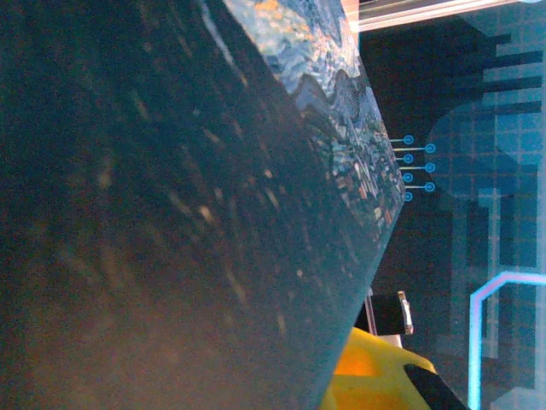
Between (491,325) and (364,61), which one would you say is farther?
(364,61)

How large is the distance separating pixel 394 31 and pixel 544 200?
41.8cm

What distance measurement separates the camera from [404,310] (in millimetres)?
186

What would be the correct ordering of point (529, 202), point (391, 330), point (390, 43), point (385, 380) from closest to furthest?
point (385, 380)
point (391, 330)
point (529, 202)
point (390, 43)

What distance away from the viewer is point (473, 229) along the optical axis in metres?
0.595

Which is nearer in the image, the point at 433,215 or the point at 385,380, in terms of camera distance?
the point at 385,380

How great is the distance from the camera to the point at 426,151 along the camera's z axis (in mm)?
632

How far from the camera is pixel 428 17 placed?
0.628m

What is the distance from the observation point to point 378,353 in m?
0.066

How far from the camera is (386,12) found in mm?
640

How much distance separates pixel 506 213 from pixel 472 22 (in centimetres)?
35.4

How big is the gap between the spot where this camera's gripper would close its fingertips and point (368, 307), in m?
0.108

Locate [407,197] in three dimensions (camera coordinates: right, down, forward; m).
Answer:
(0.261, -0.013, 0.644)

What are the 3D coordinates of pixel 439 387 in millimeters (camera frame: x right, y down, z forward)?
(29, 31, 56)

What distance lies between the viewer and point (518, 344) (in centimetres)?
56.1

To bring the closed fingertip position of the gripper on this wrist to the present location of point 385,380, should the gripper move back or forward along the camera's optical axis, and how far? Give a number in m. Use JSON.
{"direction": "back", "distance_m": 0.036}

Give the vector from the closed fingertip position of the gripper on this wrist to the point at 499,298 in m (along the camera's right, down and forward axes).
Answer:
(0.395, 0.130, 0.481)

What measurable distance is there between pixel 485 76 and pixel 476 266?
344 mm

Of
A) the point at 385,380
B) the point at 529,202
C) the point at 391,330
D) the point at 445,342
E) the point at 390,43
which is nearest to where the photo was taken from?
the point at 385,380

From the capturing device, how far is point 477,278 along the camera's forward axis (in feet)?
1.933

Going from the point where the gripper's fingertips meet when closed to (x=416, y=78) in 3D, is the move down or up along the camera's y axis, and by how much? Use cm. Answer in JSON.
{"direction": "up", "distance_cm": 28.1}

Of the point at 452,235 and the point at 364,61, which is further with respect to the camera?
the point at 364,61

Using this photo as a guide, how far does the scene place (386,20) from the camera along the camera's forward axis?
0.652m

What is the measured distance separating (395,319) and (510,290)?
524 millimetres

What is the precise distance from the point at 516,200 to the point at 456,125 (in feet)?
0.543

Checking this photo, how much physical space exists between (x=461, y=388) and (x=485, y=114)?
1.626ft

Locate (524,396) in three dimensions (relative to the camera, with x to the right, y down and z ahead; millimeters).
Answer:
(423, 323, 555)
